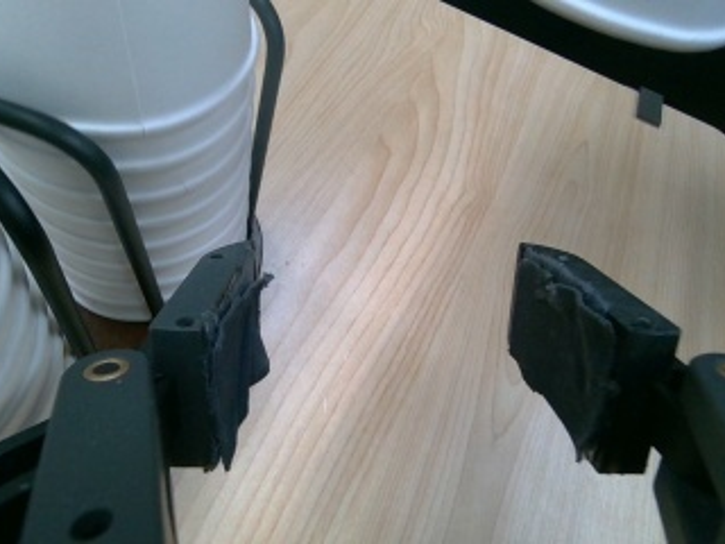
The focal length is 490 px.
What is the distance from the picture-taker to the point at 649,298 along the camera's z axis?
12.24 inches

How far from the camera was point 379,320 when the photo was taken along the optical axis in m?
0.257

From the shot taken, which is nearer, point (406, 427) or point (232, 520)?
point (232, 520)

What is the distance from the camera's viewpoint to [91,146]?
0.399 feet

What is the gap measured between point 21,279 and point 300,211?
0.583ft

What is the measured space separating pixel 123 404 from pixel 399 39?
403 millimetres

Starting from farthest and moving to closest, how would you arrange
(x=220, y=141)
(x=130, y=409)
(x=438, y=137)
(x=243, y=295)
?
(x=438, y=137), (x=220, y=141), (x=243, y=295), (x=130, y=409)

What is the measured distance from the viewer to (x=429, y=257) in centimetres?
28.7

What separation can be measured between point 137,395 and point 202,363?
1.1 centimetres

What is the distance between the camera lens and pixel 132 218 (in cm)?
14.6

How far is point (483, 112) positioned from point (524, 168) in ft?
0.192

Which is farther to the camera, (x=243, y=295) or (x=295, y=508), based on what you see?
(x=295, y=508)

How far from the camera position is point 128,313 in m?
0.206

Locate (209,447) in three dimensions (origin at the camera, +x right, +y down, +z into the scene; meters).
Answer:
(-0.024, 0.028, 0.076)

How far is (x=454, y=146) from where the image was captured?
34.5 centimetres

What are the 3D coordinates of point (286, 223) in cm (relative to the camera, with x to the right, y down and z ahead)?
(-4.3, -2.8, 27.7)

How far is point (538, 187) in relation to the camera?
0.342m
